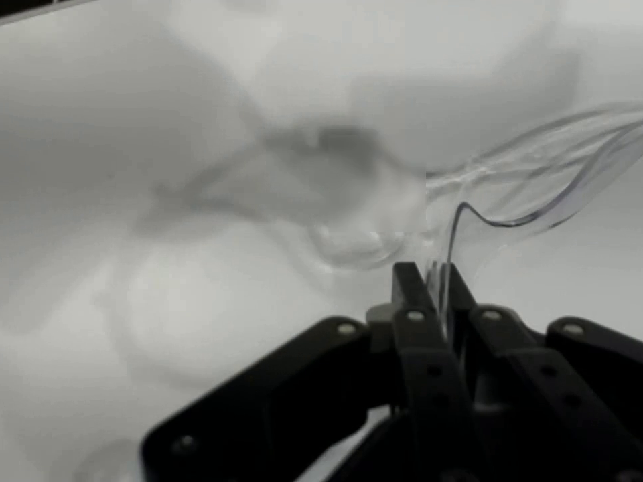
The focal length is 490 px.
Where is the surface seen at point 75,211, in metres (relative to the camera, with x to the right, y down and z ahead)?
(-0.110, -0.013, 0.223)

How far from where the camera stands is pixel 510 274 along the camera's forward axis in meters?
0.263

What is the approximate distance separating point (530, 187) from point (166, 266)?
186 millimetres

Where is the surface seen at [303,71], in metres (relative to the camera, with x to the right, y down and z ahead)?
(-0.008, -0.075, 0.218)

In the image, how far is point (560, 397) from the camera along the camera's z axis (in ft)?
0.292

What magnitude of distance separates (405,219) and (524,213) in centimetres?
6.4

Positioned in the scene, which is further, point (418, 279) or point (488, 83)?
point (488, 83)

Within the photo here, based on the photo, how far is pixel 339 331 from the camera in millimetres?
119

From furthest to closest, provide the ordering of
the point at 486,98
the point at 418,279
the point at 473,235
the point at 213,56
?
1. the point at 473,235
2. the point at 486,98
3. the point at 213,56
4. the point at 418,279

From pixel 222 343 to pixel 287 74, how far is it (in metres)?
0.136

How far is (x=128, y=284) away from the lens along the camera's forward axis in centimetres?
23.6

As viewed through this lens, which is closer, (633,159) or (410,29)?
(410,29)

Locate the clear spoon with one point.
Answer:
[578, 171]

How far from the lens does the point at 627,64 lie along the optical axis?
0.778 feet

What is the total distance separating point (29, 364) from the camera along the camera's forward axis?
0.795ft

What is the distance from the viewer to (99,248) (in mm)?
229

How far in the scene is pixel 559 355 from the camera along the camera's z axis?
0.102 meters

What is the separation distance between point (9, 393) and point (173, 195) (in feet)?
0.427
